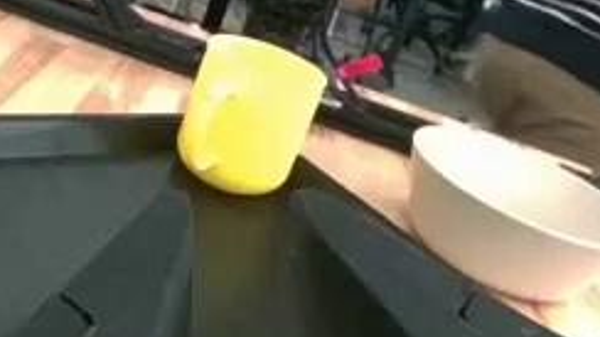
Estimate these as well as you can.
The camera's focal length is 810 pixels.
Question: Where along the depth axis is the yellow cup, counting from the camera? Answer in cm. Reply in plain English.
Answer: Estimated at 52 cm.

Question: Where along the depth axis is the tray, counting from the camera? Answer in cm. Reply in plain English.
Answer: Estimated at 8 cm.

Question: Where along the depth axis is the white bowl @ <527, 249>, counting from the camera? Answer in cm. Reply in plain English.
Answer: Estimated at 51 cm.

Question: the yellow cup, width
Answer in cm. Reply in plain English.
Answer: Around 8 cm, I'd say.

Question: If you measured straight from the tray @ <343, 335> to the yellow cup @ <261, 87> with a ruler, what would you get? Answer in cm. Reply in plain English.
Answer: Best guess: 44 cm.

